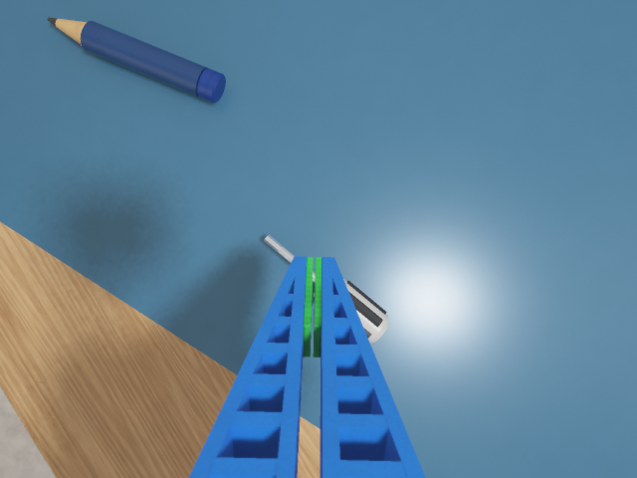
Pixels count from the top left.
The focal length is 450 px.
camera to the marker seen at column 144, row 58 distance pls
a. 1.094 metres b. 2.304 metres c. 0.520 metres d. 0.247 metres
d
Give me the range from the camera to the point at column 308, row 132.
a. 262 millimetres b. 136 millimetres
a
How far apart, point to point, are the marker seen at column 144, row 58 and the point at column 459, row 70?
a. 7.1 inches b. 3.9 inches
a
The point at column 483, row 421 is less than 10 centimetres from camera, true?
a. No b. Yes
a
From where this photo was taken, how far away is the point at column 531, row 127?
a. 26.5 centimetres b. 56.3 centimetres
a
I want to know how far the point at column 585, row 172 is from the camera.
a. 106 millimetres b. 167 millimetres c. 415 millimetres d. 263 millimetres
d
